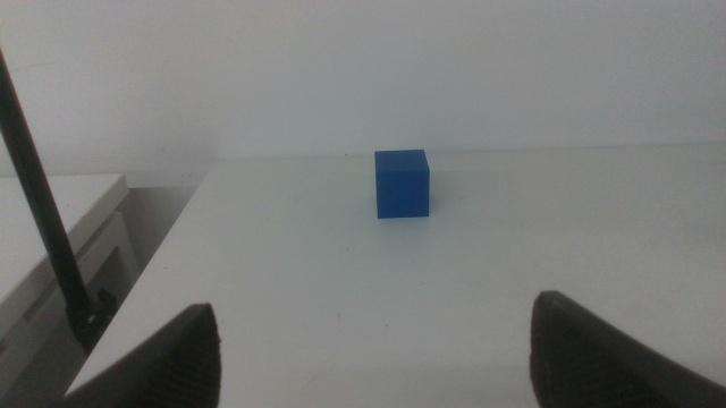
(1) Hit the thin black rod @ [14, 125] sideways toward the farthest side edge of the frame. Which way is that, left or right? Answer in JSON.
Solution: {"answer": "right"}
(2) When the thin black rod @ [14, 125] is dragged toward the photo's centre, which side of it trails, right or left? Answer in JSON.
Solution: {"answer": "left"}
